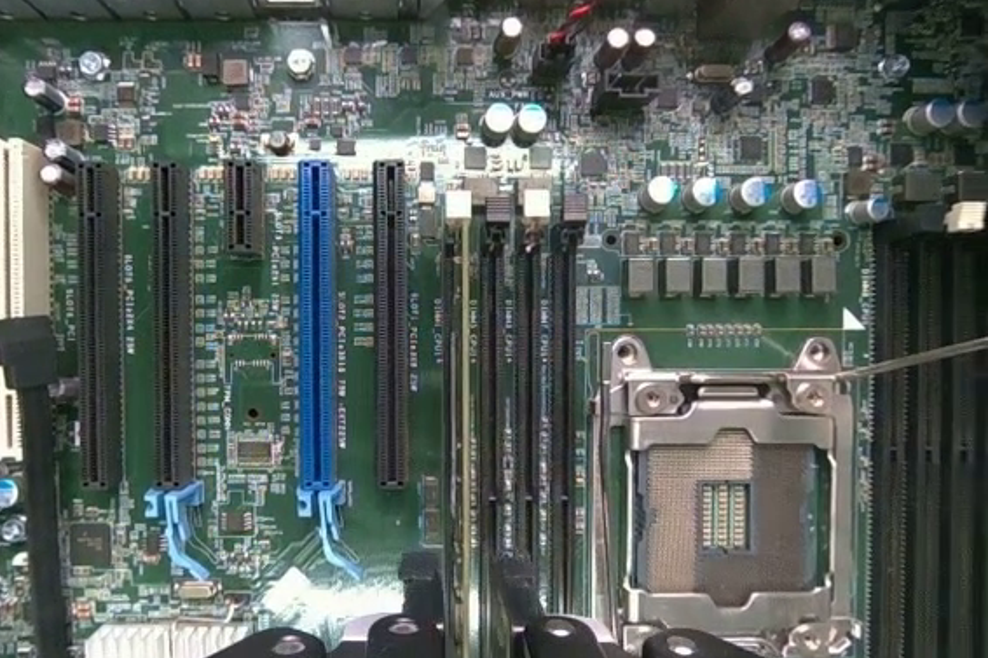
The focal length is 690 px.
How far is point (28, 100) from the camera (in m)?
0.195
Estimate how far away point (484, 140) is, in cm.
19.7
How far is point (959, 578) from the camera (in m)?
0.199
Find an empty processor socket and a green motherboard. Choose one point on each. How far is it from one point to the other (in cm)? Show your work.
Empty processor socket: at (727, 512), depth ≈ 19.8 cm
Green motherboard: at (255, 356), depth ≈ 19.7 cm
Difference across the image ≈ 14.3 cm
Depth difference = 19.8 - 19.7 = 0.1 cm
Straight-line distance = √(difference across the image² + depth difference²) = √(14.3² + 0.1²) = 14.3 cm
